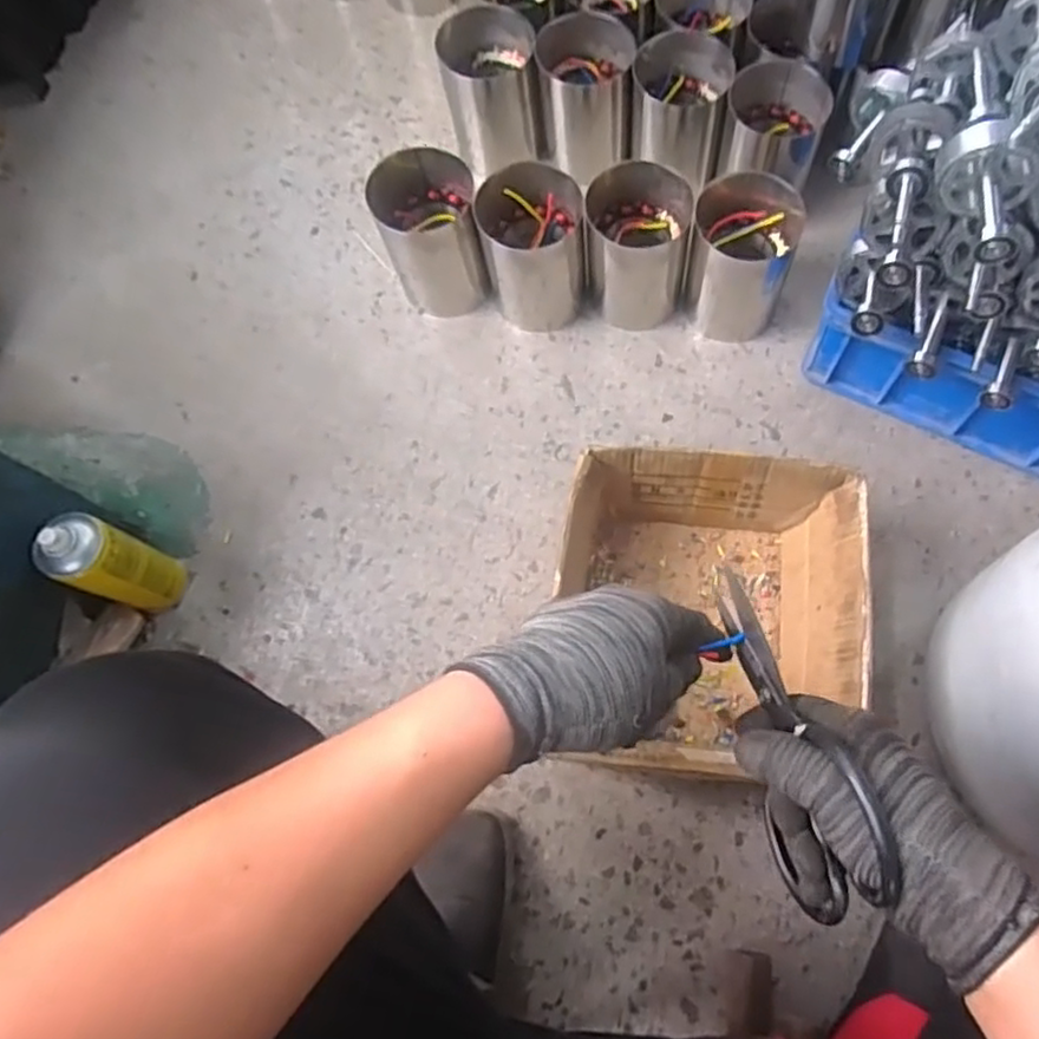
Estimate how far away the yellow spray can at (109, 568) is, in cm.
76.6
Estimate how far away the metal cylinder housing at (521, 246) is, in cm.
91.6
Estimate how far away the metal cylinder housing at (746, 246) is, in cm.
90.2
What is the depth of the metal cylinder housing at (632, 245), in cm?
91.7
